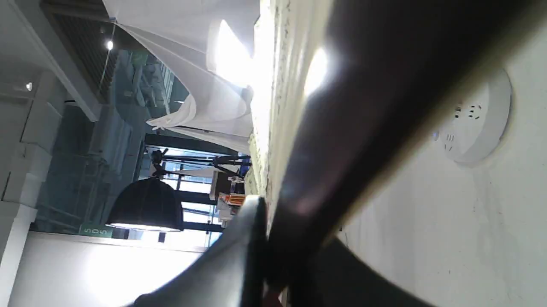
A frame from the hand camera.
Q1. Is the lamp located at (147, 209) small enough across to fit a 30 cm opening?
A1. No.

